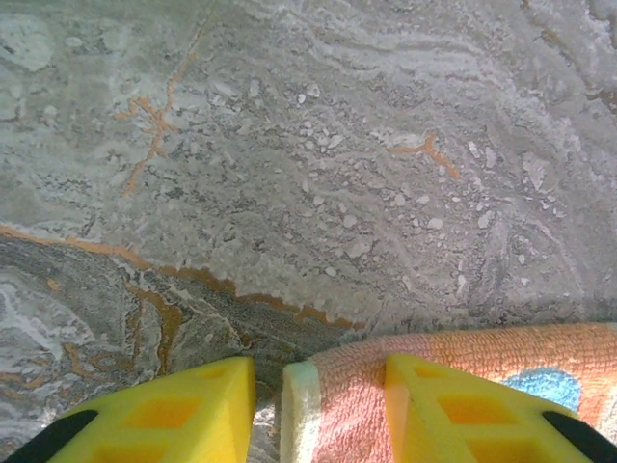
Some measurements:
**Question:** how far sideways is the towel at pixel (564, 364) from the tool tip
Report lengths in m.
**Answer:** 0.071 m right

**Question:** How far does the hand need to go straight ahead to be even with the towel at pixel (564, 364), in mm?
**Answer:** 13 mm

